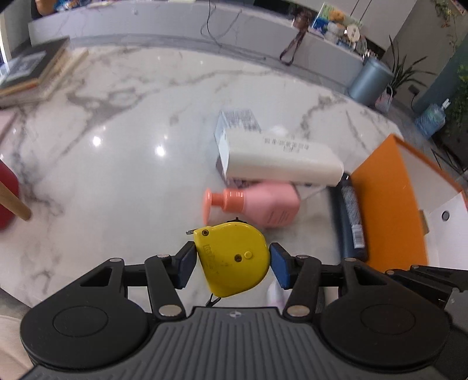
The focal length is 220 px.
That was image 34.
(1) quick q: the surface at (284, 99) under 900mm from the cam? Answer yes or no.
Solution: Yes
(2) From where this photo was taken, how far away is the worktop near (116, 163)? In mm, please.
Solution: The worktop near (116, 163) sits about 250mm away.
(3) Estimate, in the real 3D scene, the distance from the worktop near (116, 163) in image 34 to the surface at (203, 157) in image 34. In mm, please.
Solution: 117mm
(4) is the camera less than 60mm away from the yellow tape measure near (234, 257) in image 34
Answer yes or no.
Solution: No
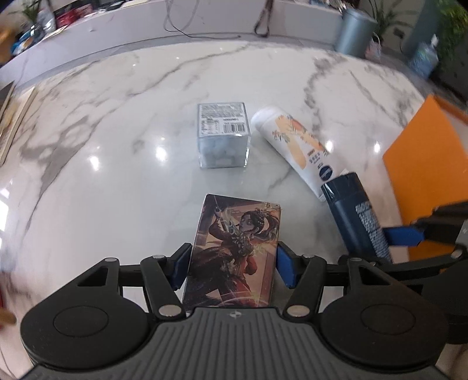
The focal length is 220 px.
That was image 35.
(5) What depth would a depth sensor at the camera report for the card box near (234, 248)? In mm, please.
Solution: That's 139mm.
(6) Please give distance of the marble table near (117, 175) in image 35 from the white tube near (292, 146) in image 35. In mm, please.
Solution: Close to 183mm.
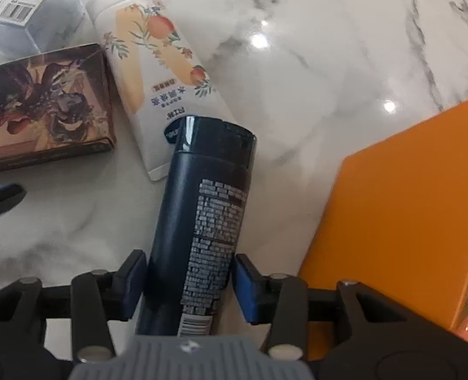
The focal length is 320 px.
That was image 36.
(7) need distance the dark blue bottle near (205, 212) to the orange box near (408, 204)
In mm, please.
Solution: It comes to 81mm.
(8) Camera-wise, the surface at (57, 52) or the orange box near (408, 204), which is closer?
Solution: That's the orange box near (408, 204).
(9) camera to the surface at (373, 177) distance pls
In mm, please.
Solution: The camera is 149mm from the surface at (373, 177).
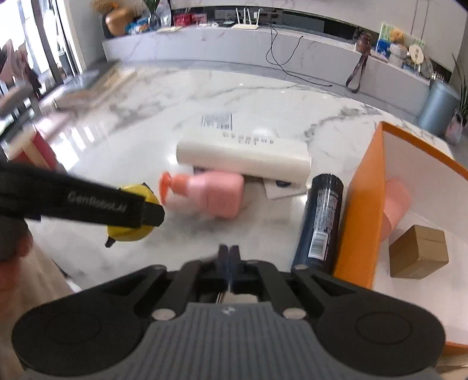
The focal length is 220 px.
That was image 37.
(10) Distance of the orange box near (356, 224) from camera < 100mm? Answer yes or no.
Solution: No
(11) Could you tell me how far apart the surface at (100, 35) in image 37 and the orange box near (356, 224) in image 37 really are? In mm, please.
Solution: Somewhere around 3000mm.
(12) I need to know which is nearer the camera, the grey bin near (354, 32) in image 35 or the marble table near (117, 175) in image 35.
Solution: It's the marble table.
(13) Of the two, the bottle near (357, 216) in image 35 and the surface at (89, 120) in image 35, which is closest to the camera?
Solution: The bottle near (357, 216) in image 35, it seems.
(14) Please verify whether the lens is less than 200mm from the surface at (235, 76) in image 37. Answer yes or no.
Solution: No
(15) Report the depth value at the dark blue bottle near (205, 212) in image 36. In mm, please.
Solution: It's 126mm away.
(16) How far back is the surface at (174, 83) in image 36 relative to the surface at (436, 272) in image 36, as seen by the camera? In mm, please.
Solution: The surface at (174, 83) in image 36 is farther by 76mm.
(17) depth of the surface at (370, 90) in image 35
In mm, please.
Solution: 320mm, roughly.
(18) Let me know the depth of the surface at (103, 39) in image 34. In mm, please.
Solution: Roughly 1174mm.
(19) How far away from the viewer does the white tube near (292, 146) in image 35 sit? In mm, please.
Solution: The camera is 208mm from the white tube near (292, 146) in image 35.
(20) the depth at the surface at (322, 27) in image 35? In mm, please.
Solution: Estimated at 1180mm.
